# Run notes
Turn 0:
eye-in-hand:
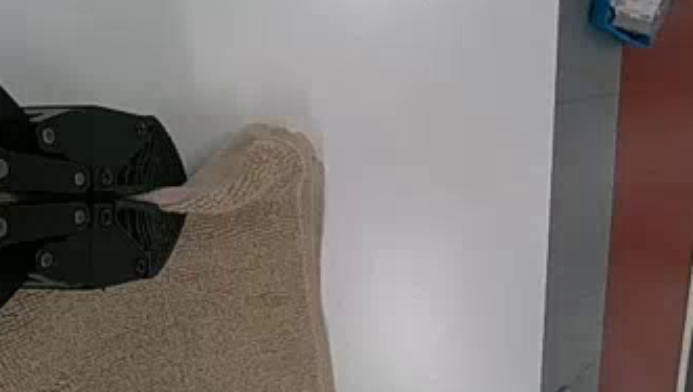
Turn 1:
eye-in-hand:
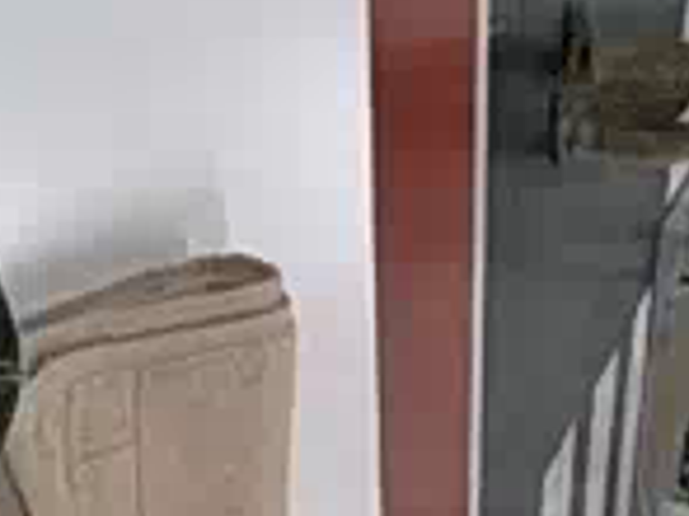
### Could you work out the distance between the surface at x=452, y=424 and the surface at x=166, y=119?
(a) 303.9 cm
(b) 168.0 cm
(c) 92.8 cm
a

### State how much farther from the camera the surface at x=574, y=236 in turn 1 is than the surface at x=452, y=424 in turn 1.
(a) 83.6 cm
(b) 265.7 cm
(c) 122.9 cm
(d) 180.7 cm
c

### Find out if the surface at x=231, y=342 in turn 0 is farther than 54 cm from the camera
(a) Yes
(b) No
b

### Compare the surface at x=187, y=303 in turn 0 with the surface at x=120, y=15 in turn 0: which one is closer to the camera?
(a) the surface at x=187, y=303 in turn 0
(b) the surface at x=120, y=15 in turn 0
b

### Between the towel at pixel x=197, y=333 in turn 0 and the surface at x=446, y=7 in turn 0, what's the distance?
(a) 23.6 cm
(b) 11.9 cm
a

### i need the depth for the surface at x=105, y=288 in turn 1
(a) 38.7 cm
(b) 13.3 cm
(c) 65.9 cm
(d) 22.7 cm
a

